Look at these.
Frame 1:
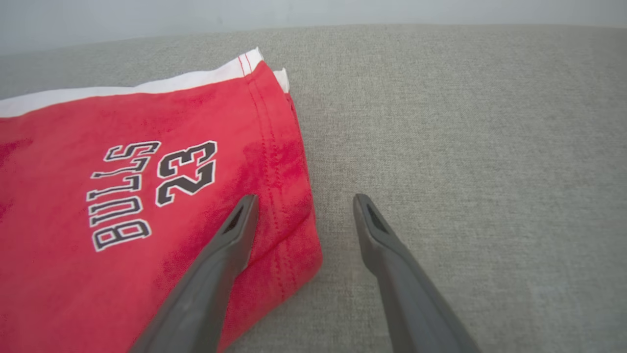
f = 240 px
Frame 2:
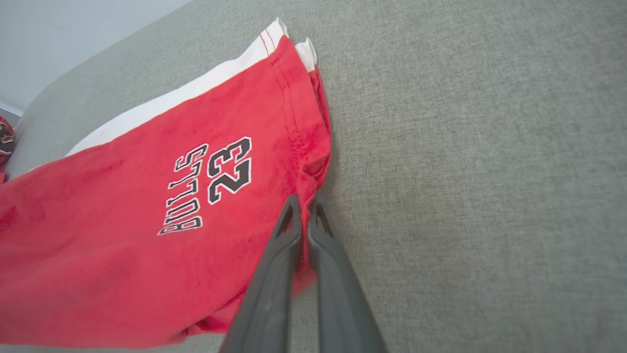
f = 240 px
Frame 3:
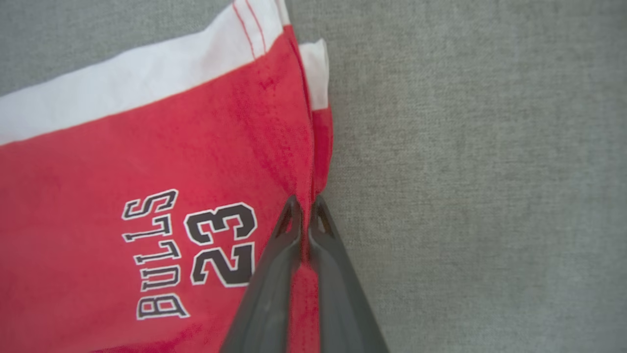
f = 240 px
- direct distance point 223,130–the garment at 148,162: 3.7 centimetres
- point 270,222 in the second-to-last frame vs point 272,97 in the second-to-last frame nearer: Point 270,222 in the second-to-last frame
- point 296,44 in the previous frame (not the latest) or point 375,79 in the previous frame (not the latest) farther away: Point 296,44 in the previous frame (not the latest)
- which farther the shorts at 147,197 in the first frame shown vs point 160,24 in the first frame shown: Point 160,24 in the first frame shown
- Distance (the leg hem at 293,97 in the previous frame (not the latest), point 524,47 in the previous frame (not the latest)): 11.0 centimetres
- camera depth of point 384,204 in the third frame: 9.2 centimetres
